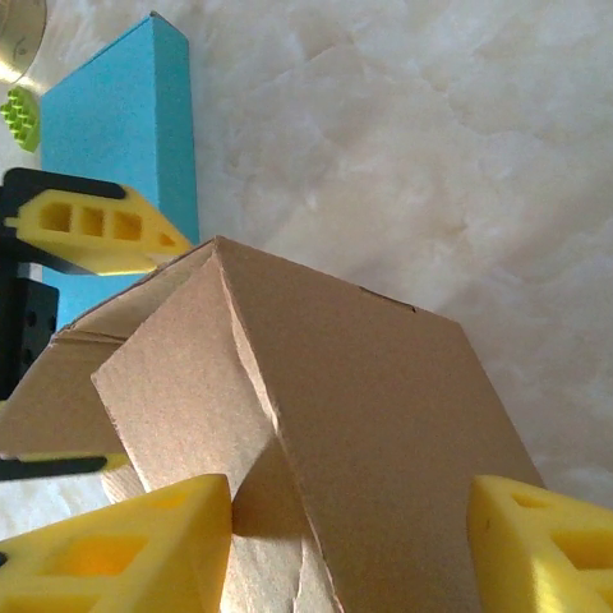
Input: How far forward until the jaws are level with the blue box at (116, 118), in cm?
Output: 28.6 cm
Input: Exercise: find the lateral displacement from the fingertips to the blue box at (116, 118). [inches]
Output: left by 6.0 in
